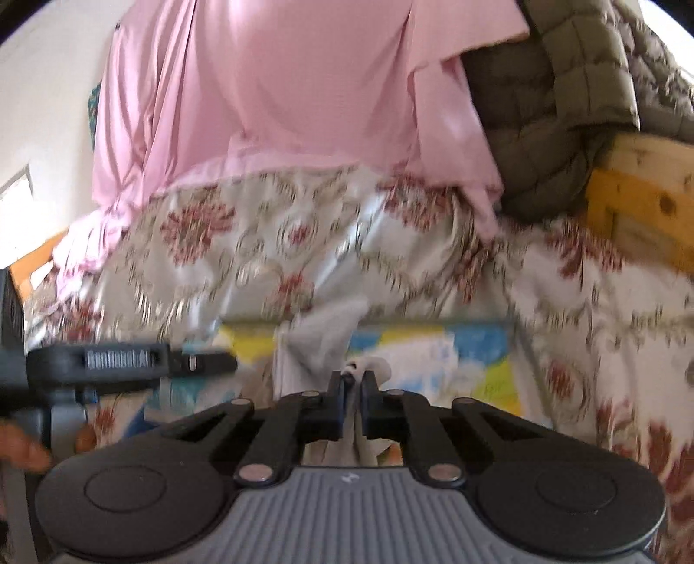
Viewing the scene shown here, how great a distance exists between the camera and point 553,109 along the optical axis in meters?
0.38

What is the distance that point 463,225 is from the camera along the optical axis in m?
0.45

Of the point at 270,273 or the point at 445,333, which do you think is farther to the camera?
the point at 270,273

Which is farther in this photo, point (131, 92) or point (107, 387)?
point (131, 92)

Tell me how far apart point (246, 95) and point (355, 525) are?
2.853ft

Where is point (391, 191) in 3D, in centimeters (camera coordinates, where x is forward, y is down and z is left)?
(46.0, -16.5, -5.9)

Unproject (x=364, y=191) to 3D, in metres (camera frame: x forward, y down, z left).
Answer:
(0.459, -0.163, -0.019)

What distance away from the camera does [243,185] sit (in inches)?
20.39

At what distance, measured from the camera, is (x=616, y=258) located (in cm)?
26.0

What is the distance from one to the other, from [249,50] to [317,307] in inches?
29.01

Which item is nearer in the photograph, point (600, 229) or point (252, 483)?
point (252, 483)

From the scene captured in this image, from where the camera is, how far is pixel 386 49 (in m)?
0.63

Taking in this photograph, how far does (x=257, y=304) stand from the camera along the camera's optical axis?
15.48 inches

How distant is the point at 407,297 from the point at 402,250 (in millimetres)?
70

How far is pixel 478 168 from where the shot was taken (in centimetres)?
46.7

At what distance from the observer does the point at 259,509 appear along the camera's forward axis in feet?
0.15

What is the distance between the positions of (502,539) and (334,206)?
45.6 centimetres

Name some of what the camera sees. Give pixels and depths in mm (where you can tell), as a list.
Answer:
- pale grey cloth (347,451)
- mask (319,347)
- tray (518,347): 282 mm
